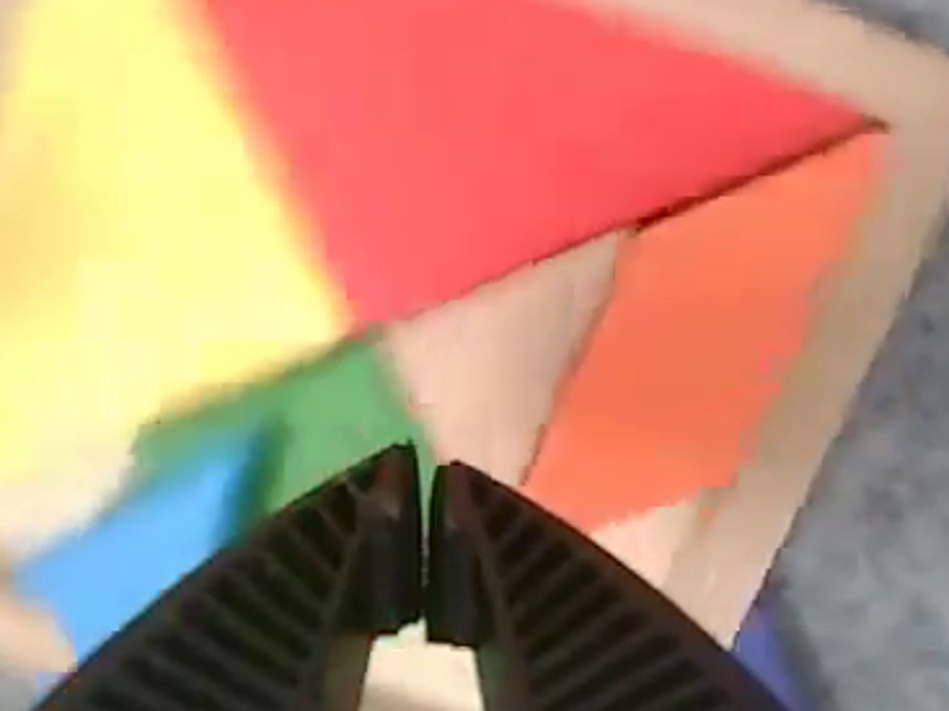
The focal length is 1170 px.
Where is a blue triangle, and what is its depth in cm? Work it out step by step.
Position in the image: (109, 570)
Endpoints: (53, 612), (257, 445)
Apparent size = √((257 - 53)² + (612 - 445)²) = 264 px
Physical size ≈ 3.3 cm
Distance = focal length · physical size / apparent size = 1170 · 3.3 / 264 = 14.6 cm
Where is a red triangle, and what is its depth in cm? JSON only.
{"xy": [466, 120], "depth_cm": 14.2}
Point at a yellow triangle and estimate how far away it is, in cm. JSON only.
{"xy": [133, 272], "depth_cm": 14.8}
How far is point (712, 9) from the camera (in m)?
0.14
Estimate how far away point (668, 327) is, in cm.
14.7
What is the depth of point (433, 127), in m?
0.14
